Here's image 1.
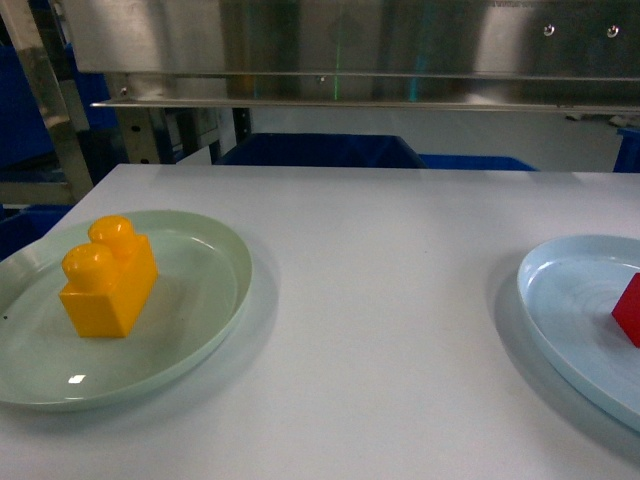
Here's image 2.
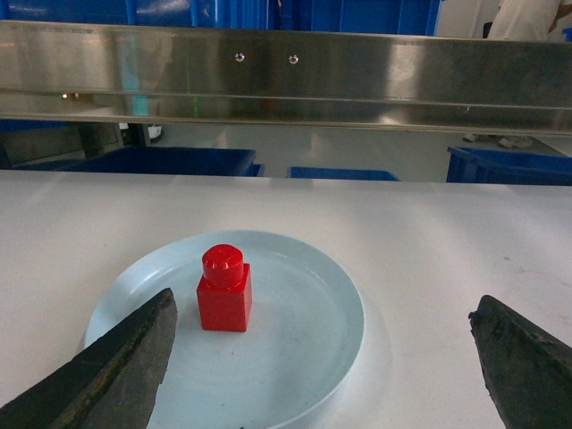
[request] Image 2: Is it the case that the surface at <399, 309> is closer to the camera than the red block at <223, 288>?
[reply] no
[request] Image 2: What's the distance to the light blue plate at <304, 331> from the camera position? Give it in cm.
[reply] 25.6 centimetres
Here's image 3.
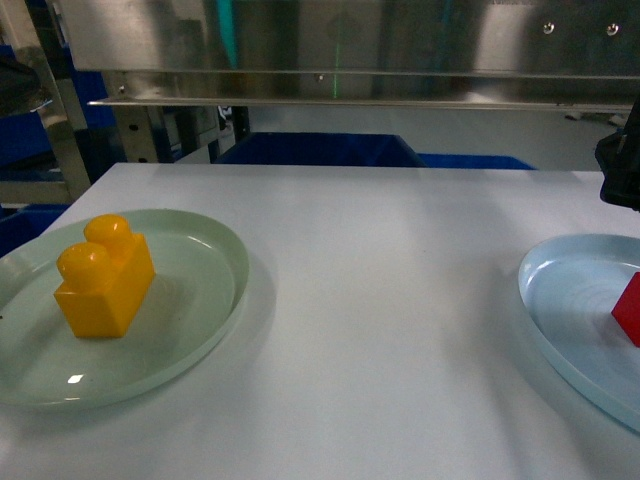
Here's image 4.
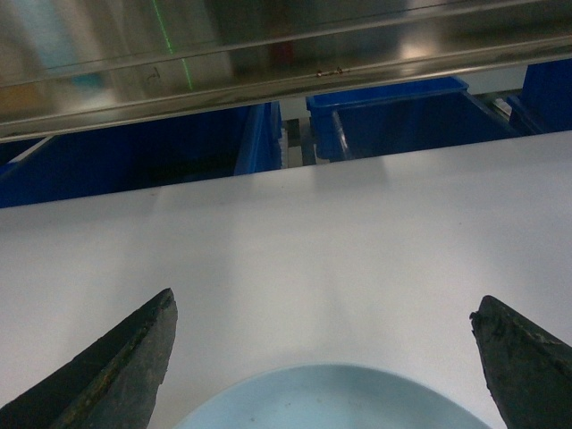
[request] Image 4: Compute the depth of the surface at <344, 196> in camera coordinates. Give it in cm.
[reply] 26.4 centimetres
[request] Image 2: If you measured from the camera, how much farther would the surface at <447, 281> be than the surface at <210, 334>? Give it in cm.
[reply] 6.8 centimetres
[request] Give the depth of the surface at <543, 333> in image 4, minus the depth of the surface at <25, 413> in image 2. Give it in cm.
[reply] 2.2 centimetres
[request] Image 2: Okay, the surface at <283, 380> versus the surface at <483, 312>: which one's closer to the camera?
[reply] the surface at <483, 312>
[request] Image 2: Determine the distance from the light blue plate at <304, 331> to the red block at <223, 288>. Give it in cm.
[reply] 6.6 centimetres
